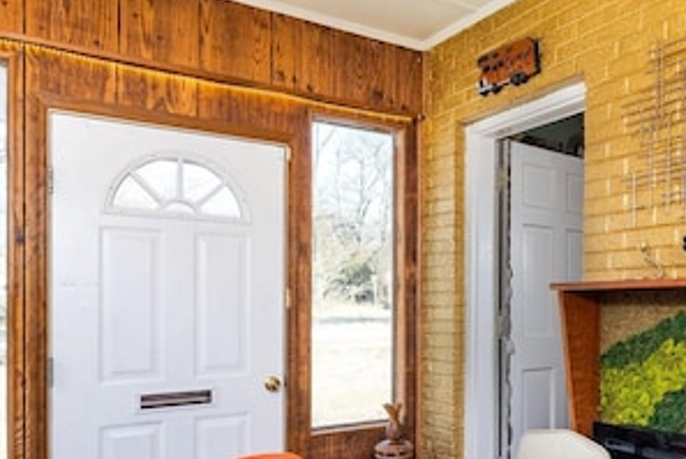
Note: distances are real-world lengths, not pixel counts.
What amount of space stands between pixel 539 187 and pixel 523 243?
1.11ft

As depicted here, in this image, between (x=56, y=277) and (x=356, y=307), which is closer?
(x=56, y=277)

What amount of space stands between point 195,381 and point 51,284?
27.2 inches

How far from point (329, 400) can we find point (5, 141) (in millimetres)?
1764

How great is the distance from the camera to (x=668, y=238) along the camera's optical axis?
83.8 inches

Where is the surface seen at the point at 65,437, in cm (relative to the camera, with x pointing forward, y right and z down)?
(289, -110, 87)

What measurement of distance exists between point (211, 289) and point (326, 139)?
990mm

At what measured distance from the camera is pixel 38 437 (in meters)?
2.84

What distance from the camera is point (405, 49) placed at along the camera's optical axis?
12.2ft

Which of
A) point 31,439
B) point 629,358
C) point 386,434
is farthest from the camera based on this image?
point 386,434

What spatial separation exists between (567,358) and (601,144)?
2.87ft

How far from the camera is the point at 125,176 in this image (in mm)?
3136

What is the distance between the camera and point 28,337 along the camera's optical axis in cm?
288

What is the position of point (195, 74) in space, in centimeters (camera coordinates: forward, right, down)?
(327, -62, -68)

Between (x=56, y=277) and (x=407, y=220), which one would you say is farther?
(x=407, y=220)

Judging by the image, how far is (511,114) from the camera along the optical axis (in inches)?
122

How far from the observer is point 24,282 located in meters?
2.90

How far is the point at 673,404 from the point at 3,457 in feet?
8.54

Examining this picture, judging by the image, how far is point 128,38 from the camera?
124 inches

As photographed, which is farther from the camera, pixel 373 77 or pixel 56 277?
pixel 373 77

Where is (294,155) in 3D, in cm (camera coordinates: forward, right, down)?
(343, -21, -35)

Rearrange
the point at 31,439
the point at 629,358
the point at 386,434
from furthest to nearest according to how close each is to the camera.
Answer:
the point at 386,434 > the point at 31,439 > the point at 629,358

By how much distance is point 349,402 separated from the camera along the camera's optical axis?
3.43 meters
